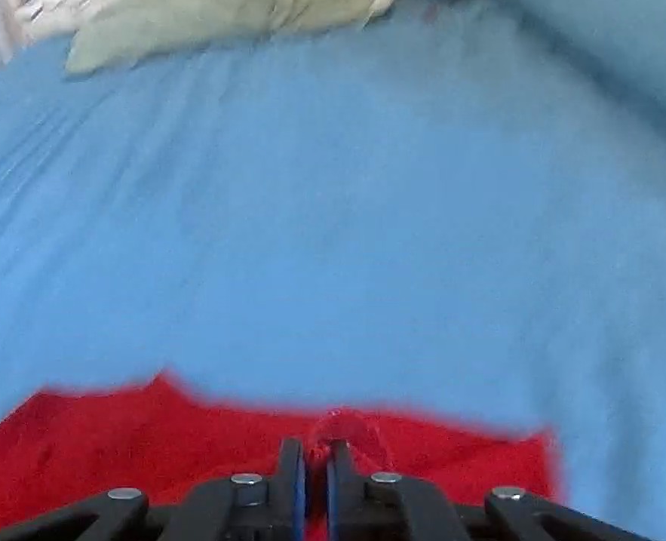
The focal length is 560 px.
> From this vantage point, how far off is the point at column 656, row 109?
It's roughly 20.0 in from the lens.
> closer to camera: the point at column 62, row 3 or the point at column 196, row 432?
The point at column 196, row 432.
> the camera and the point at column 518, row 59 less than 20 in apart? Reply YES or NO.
NO.
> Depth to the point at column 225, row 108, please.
Roughly 29.0 in.
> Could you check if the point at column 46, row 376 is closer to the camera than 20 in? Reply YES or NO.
YES.
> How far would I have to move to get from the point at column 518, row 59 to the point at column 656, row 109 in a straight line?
Just about 12.5 in.
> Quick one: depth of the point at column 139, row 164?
Its depth is about 24.3 in.
